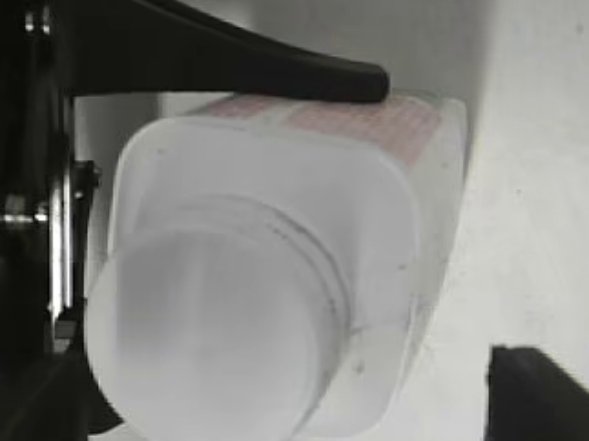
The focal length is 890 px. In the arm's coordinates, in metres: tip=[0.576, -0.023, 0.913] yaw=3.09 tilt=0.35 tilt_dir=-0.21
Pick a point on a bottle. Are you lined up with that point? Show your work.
Bottle: pixel (268, 281)
Going straight down, the gripper lands at: (306, 385)
Gap right in the picture ≈ -0.007 m
Gap up in the picture ≈ 0.015 m
Picture right, in the arm's axes = (cos(yaw), sin(yaw)) = (cos(3.09), sin(3.09)) = (-0.999, 0.052)
Picture up, in the arm's axes = (-sin(yaw), cos(yaw)) = (-0.052, -0.999)
Move = gap right × picture right + gap up × picture up = -0.007 × (-0.999, 0.052) + 0.015 × (-0.052, -0.999) = (0.006, -0.015) m
Target = tip + move = (0.576, -0.023) + (0.006, -0.015) = (0.582, -0.038) m
Length of the move = √(0.006² + (-0.015)²) = 0.016 m
Lined up (within 0.02 m)? 0.016 < 0.02, so yes
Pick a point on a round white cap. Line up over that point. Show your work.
Round white cap: pixel (216, 316)
Going straight down, the gripper lands at: (306, 385)
Gap right in the picture ≈ -0.013 m
Gap up in the picture ≈ 0.008 m
Picture right, in the arm's axes = (cos(yaw), sin(yaw)) = (cos(3.09), sin(3.09)) = (-0.999, 0.052)
Picture up, in the arm's axes = (-sin(yaw), cos(yaw)) = (-0.052, -0.999)
Move = gap right × picture right + gap up × picture up = -0.013 × (-0.999, 0.052) + 0.008 × (-0.052, -0.999) = (0.013, -0.009) m
Target = tip + move = (0.576, -0.023) + (0.013, -0.009) = (0.589, -0.032) m
Length of the move = √(0.013² + (-0.009)²) = 0.016 m
Lined up before moving (within 0.02 m)? 0.016 < 0.02, so yes
